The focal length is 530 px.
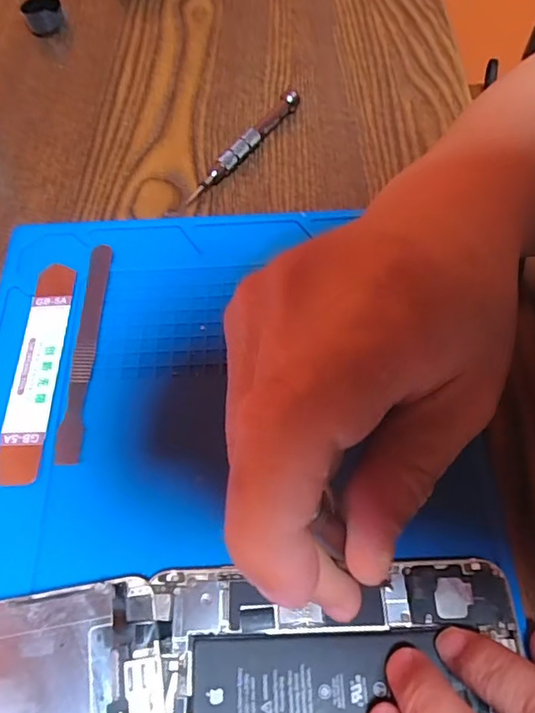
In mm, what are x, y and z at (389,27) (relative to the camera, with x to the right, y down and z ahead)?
(87, -233, 391)

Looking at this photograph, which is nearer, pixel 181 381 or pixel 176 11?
pixel 181 381

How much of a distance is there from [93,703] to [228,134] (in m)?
0.306

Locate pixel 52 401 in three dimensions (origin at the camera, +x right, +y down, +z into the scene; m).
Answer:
(-0.098, 0.021, 0.241)

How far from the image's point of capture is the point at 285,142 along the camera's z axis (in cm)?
33.2

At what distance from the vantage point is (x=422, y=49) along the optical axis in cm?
37.2

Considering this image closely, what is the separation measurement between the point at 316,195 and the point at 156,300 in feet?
0.368

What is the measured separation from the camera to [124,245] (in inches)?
11.43

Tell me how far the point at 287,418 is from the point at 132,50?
377 millimetres

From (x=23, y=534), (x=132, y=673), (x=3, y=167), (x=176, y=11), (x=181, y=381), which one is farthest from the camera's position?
(x=176, y=11)

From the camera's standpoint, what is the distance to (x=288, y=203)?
12.04 inches

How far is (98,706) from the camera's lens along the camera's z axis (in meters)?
0.172

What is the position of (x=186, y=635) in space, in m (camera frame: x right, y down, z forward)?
(-0.029, 0.102, 0.187)

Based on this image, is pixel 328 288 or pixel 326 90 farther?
pixel 326 90

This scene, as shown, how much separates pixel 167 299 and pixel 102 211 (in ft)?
0.255

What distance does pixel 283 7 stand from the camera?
1.330ft

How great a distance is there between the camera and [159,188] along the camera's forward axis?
315 mm

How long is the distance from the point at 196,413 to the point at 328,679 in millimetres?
119

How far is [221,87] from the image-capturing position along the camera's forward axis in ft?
1.190

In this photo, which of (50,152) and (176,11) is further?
(176,11)

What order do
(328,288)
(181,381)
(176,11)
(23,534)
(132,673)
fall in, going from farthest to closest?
1. (176,11)
2. (181,381)
3. (23,534)
4. (132,673)
5. (328,288)

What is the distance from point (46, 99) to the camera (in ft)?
1.186

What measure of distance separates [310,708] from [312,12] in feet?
1.439
